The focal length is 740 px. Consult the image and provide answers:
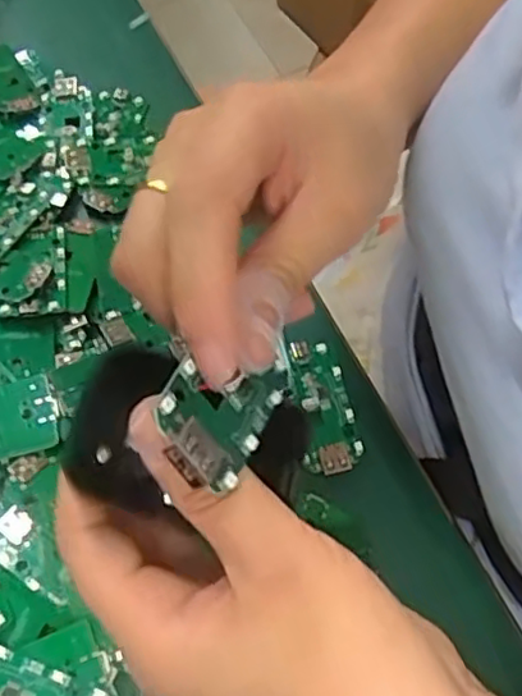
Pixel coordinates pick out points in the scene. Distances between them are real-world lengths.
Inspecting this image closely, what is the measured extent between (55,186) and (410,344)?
0.659ft

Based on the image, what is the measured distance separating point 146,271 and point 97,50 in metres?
0.307

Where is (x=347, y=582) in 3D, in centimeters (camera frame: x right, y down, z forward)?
(2.0, 5.4, 17.9)

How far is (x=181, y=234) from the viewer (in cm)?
17.6

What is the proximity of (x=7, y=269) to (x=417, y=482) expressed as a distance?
0.705 ft

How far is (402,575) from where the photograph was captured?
1.041 feet

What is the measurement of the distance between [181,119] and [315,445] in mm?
174

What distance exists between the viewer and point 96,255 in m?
0.367

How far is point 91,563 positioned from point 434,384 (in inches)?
7.49

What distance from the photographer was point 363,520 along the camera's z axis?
12.89 inches

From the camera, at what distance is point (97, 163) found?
393 millimetres

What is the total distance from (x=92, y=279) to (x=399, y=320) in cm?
15.0

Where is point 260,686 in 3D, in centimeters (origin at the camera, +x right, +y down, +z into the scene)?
(0.0, 7.5, 17.6)

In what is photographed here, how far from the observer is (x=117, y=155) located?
1.301 feet

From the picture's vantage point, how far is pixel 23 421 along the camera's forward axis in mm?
309

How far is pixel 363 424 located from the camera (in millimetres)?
346

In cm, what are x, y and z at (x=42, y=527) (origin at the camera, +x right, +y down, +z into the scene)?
(-8.4, 6.8, 29.2)

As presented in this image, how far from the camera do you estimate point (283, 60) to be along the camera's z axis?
56.26 inches
